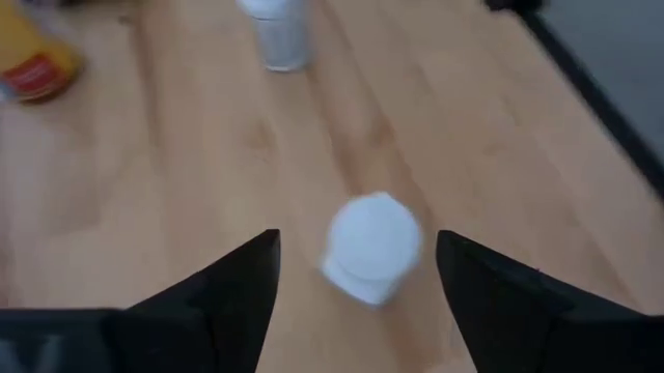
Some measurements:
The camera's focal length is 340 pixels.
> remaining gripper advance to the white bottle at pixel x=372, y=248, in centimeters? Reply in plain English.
The remaining forward travel before the fingers are even with the white bottle at pixel x=372, y=248 is 3.2 cm.
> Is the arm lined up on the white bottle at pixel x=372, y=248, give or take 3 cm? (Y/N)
Y
